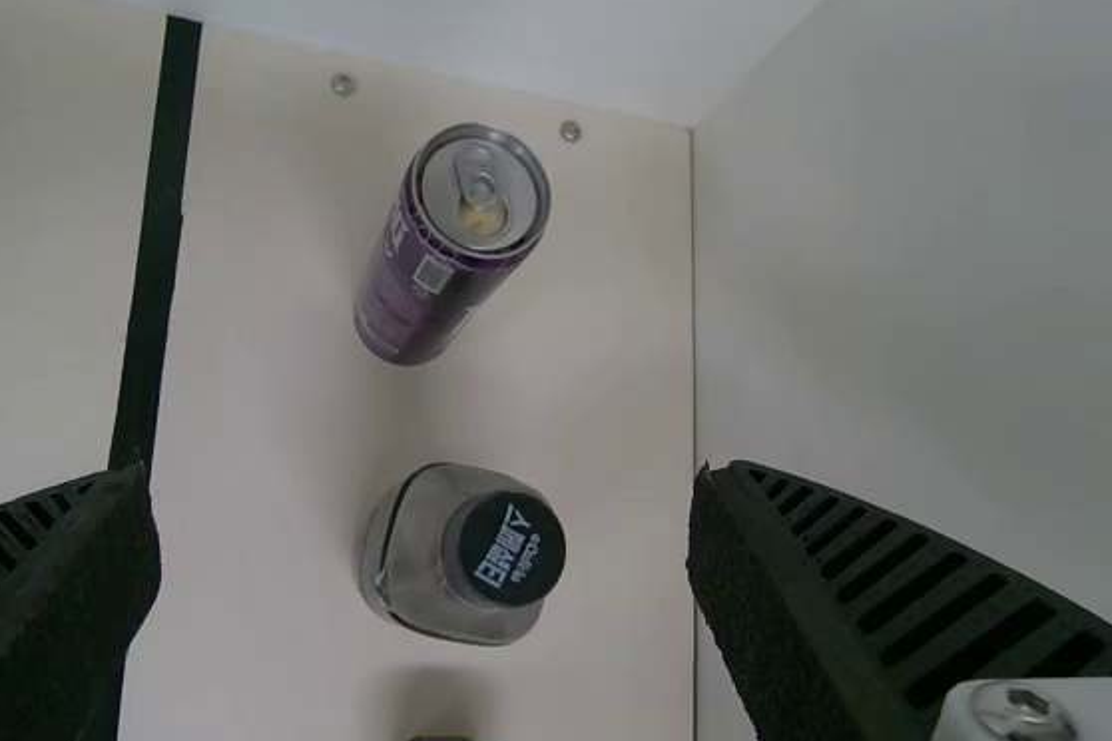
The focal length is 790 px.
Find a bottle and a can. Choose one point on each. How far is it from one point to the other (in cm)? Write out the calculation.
Bottle: at (463, 558), depth ≈ 25.3 cm
Can: at (467, 220), depth ≈ 29.0 cm
Offset in the image plane ≈ 12.0 cm
Depth offset = 29.0 - 25.3 = 3.7 cm
Straight-line distance = √(offset in the image plane² + depth offset²) = √(12.0² + 3.7²) = 12.6 cm
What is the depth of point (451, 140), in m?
0.293
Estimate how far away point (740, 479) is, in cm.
10.7
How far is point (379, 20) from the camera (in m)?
0.425
